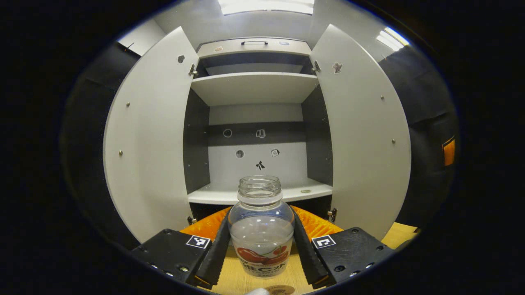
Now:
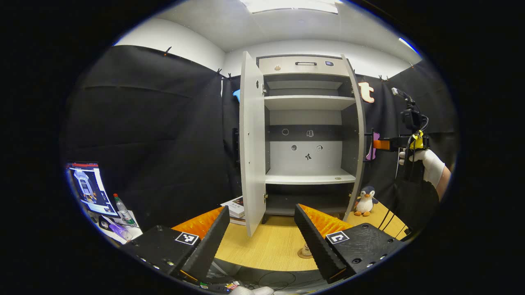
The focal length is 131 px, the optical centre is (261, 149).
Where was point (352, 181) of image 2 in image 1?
[328, 193]
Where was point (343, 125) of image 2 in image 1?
[306, 120]
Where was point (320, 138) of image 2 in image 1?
[275, 140]
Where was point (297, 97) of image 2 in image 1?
[236, 76]
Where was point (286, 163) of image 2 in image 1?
[229, 175]
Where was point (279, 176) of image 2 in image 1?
[215, 193]
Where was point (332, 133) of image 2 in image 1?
[292, 133]
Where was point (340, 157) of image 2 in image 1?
[305, 163]
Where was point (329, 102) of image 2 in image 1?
[282, 85]
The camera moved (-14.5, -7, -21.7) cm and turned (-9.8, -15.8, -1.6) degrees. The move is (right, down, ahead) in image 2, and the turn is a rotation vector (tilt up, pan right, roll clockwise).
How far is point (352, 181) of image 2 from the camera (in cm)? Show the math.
Same point in image 1: (328, 193)
Lens distortion: too large to triangulate
Depth by eye ≈ 51.0 cm
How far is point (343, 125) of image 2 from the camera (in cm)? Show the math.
Same point in image 1: (306, 120)
Lens distortion: too large to triangulate
Depth by eye ≈ 68.7 cm
